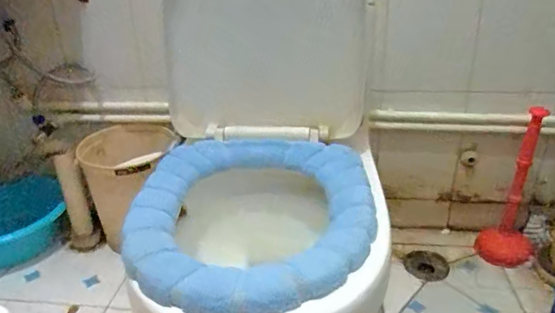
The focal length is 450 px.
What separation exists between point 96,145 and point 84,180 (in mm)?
108

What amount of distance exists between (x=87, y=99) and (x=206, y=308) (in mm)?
900

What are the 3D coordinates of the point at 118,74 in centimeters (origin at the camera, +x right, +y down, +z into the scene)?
(-40.9, -21.1, 116.4)

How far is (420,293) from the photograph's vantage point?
1.015m

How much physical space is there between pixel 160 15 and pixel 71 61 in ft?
0.834

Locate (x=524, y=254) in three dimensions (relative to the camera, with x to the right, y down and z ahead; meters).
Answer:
(0.592, 0.234, 1.070)

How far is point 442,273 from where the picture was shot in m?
1.064

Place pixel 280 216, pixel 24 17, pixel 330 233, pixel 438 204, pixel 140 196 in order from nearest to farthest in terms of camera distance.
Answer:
pixel 330 233 → pixel 140 196 → pixel 280 216 → pixel 24 17 → pixel 438 204

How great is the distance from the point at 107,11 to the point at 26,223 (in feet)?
1.864

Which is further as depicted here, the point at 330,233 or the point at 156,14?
the point at 156,14

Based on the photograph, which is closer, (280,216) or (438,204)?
(280,216)

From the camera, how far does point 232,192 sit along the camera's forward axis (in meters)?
0.823

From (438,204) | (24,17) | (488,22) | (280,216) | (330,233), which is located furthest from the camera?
(438,204)

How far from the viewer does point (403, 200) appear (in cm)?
120.9

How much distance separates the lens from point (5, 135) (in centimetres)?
111.2

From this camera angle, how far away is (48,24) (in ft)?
3.536

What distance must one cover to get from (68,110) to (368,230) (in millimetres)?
937

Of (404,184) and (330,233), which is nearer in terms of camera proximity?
(330,233)

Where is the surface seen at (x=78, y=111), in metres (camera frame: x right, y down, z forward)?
(-0.525, -0.118, 1.200)

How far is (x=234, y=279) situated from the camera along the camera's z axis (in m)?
0.478

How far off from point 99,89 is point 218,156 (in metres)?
0.589

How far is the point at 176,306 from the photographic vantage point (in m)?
0.460

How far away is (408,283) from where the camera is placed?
1.053 meters
